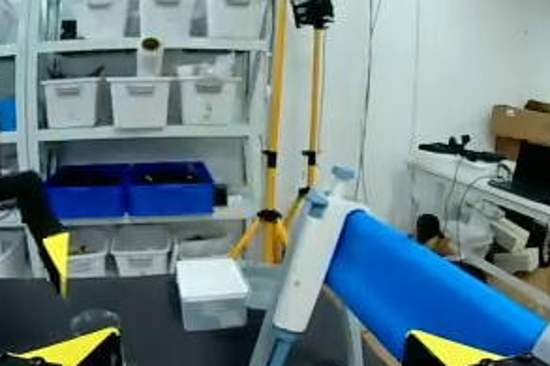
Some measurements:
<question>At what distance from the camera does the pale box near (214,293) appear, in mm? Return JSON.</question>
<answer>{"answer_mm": 586}</answer>
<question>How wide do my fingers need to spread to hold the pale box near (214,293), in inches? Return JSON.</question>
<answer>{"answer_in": 4.3}</answer>
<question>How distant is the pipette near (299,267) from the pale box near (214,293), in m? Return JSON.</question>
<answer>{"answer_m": 0.302}</answer>
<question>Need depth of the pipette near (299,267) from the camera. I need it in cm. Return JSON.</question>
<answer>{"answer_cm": 31.6}</answer>
